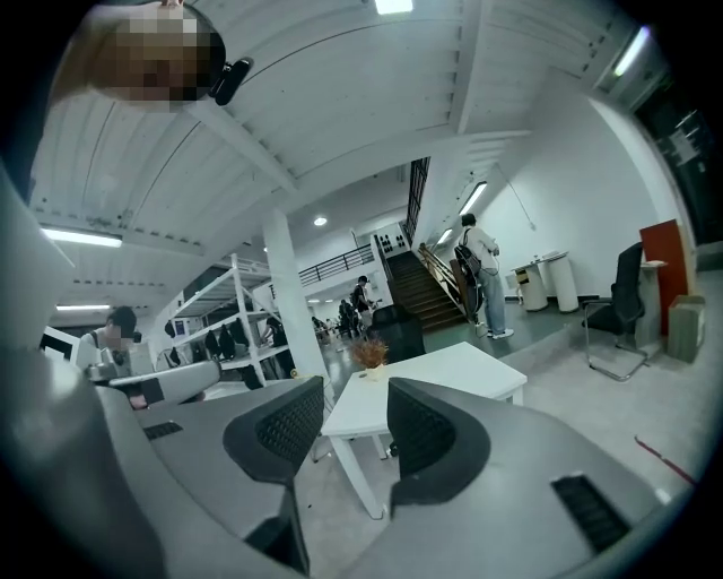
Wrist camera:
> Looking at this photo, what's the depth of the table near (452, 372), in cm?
The table near (452, 372) sits about 70.8 cm away.
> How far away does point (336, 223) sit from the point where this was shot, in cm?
About 654.8 cm.
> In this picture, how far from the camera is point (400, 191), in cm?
It's about 604.6 cm away.
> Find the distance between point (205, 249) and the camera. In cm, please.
204.6 cm, roughly.
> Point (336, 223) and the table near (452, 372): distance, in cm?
Roughly 680.1 cm in a straight line.
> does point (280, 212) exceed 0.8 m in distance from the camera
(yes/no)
yes
